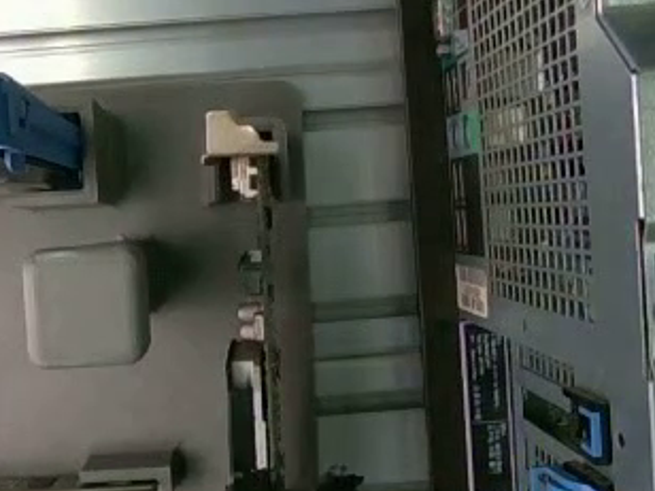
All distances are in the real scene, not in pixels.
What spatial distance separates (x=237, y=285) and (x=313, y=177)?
0.180 feet

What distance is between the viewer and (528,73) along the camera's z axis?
0.248m

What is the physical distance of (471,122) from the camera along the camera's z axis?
307 millimetres

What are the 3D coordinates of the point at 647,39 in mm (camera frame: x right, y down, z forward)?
(71, -46, 194)

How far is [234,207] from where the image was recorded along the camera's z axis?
0.341 metres

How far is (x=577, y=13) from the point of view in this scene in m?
0.210

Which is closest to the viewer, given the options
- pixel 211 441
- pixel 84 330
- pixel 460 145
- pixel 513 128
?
pixel 84 330

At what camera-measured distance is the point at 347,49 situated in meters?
0.348

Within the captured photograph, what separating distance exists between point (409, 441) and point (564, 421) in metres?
0.115

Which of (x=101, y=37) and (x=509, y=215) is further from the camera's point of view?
(x=101, y=37)

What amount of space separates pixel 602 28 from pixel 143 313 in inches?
5.00

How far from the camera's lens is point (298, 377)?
34.8 centimetres

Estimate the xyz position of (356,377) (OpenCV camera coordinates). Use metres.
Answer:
(0.011, 0.056, 0.355)

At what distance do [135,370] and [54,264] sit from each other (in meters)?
0.151

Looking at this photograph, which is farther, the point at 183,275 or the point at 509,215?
the point at 183,275

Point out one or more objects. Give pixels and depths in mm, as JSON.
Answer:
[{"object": "gpu", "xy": [249, 377], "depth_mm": 271}]

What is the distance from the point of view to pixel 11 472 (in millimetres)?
336

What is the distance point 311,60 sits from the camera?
1.138ft
